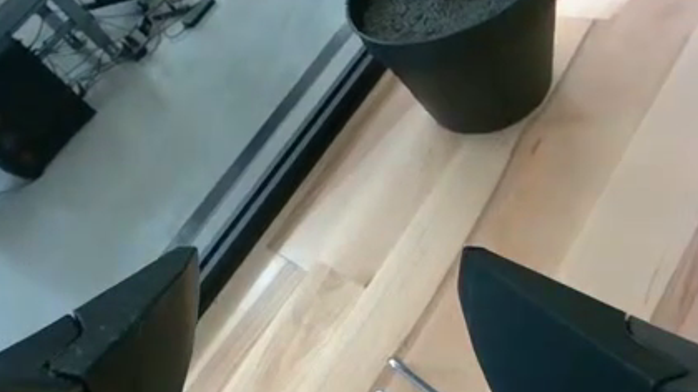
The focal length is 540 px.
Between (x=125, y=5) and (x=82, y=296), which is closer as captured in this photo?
(x=82, y=296)

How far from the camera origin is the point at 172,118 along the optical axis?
7.450 feet

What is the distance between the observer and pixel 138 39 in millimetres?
2772

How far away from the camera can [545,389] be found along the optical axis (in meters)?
0.083

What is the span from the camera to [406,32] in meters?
0.312

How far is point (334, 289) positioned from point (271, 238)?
70 millimetres

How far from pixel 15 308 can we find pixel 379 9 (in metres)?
2.181

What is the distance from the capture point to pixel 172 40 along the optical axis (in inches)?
106.16

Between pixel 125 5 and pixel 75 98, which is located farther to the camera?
pixel 125 5

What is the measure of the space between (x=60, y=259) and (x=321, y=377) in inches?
81.58

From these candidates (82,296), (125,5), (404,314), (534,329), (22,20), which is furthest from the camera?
(125,5)

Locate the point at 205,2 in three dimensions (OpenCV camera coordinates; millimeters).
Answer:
(-754, -1017, 2720)

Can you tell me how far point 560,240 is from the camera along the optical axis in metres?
0.298

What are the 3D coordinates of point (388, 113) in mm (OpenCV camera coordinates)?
(28, -61, 405)

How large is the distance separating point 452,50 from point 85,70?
119.00 inches

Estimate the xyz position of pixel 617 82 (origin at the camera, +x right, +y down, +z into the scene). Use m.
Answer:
(0.158, -0.068, 0.338)

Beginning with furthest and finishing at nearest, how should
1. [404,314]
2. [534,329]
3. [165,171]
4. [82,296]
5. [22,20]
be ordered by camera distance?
[22,20] → [165,171] → [82,296] → [404,314] → [534,329]

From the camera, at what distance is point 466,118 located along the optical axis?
0.344 meters

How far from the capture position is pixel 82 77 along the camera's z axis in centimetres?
277.4

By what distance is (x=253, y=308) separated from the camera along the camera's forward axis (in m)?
0.354

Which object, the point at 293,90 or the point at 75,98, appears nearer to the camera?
the point at 293,90

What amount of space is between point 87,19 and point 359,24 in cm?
290.1

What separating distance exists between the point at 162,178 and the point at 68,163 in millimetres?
713
